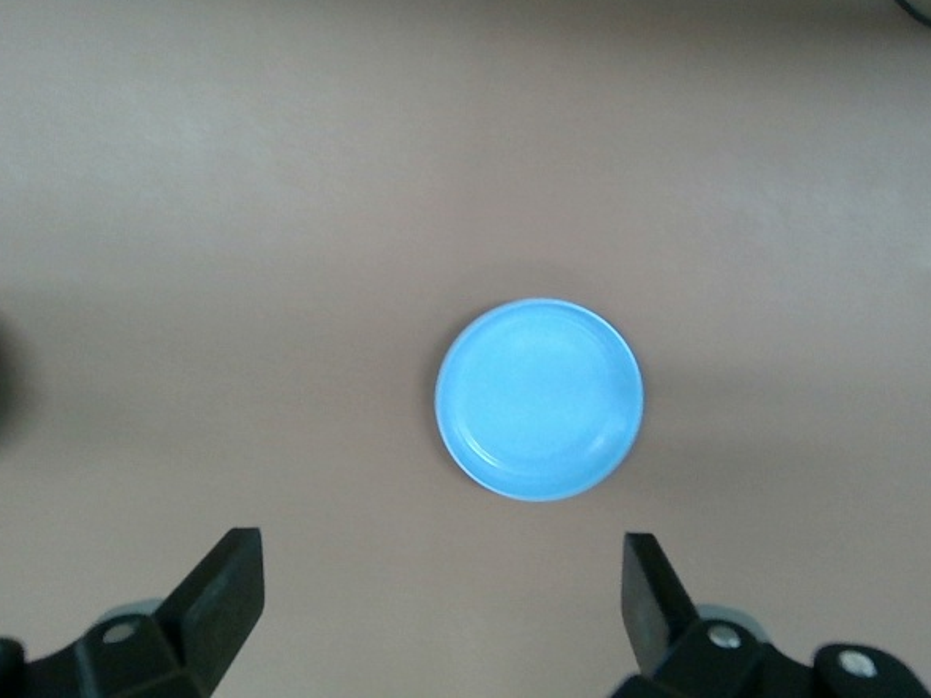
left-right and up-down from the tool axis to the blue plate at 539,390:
right: 6.4 cm and down: 5.8 cm
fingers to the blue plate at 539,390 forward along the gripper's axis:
42.9 cm
